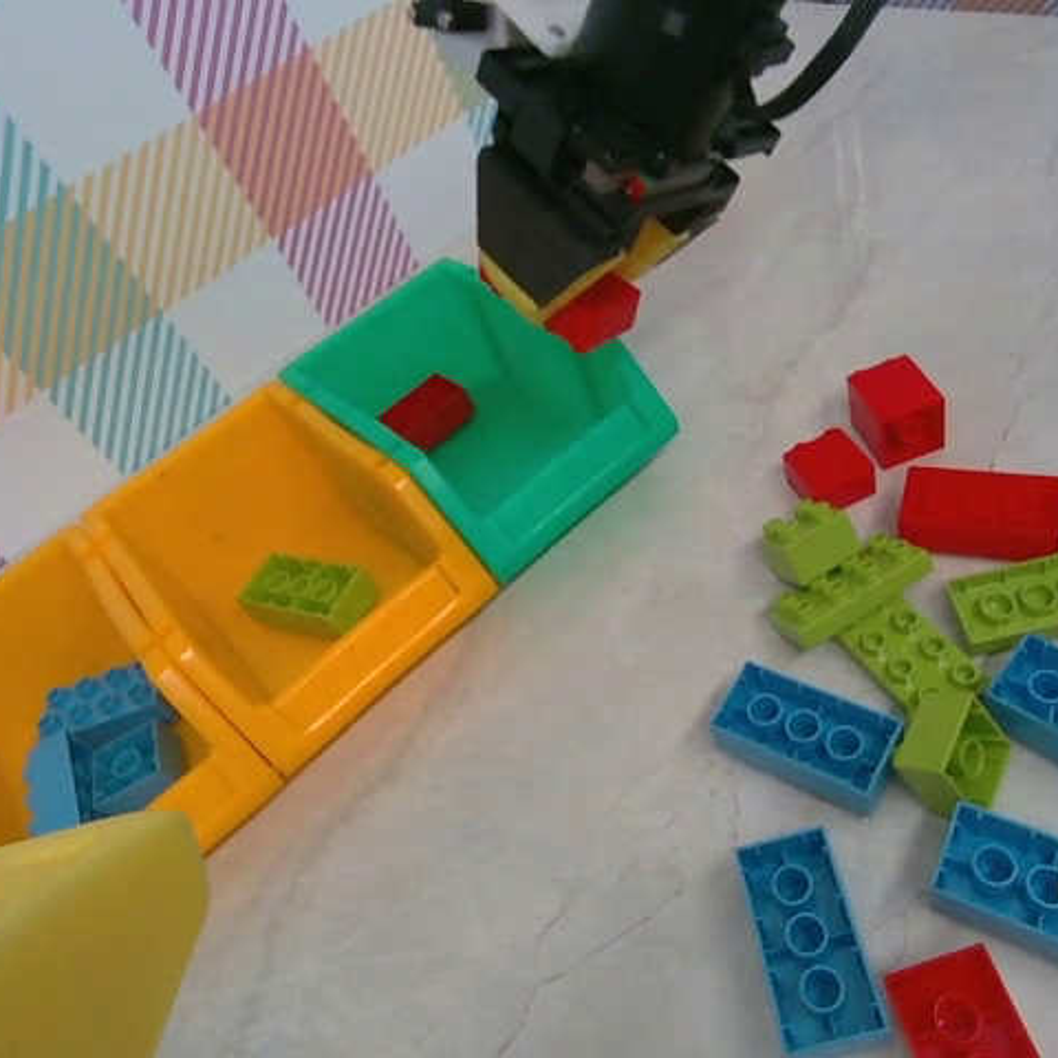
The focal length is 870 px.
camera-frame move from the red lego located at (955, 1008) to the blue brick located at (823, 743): 22 mm to the left, 59 mm up and 71 mm forward
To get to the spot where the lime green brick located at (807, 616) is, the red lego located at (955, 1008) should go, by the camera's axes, 23 mm to the left, 104 mm up and 98 mm forward.
